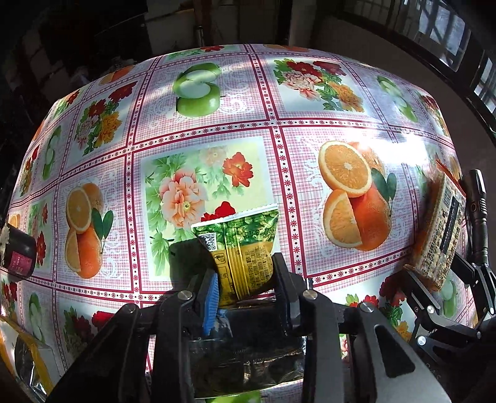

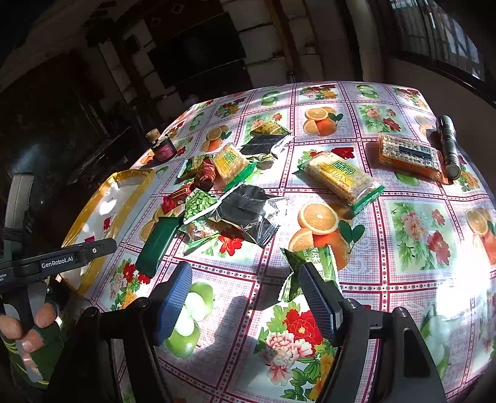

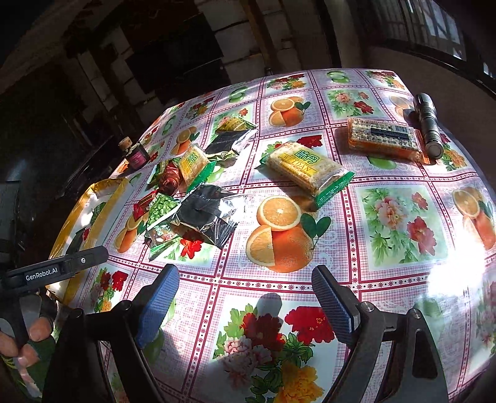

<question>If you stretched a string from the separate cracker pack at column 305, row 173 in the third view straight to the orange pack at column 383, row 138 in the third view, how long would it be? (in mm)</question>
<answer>Straight line: 133 mm.</answer>
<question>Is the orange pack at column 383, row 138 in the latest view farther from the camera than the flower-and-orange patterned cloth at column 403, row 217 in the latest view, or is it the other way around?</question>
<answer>The orange pack.</answer>
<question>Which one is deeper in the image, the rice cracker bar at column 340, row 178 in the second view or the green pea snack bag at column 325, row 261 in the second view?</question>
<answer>The rice cracker bar is the more distant one.</answer>
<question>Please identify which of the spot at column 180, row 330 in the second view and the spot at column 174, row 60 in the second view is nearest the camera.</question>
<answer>the spot at column 180, row 330 in the second view</answer>
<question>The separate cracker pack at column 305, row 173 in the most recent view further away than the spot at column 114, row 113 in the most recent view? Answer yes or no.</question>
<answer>No.</answer>
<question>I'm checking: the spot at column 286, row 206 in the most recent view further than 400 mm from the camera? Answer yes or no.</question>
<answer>No.</answer>
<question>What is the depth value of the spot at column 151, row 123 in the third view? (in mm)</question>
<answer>Somewhere near 2490 mm.</answer>
